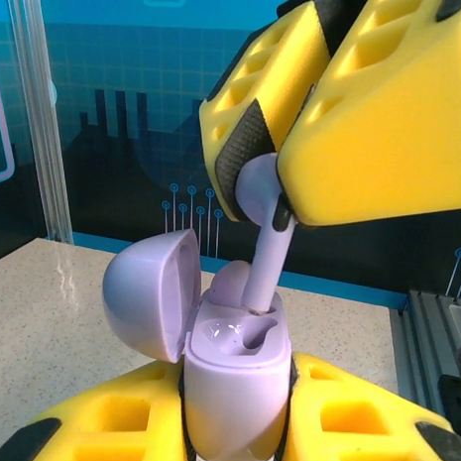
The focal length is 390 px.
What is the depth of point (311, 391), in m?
0.072
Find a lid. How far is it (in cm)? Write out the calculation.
Location: (153, 278)
Endpoints: (148, 238), (157, 358)
Span in pixels = sqrt((157 - 148)^2 + (358 - 238)^2) = 120 px
Physical span: about 2.5 cm
Depth = focal length * physical span / span in pixels = 390 * 2.5 / 120 = 8.1 cm
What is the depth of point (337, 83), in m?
0.069
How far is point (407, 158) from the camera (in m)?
0.066
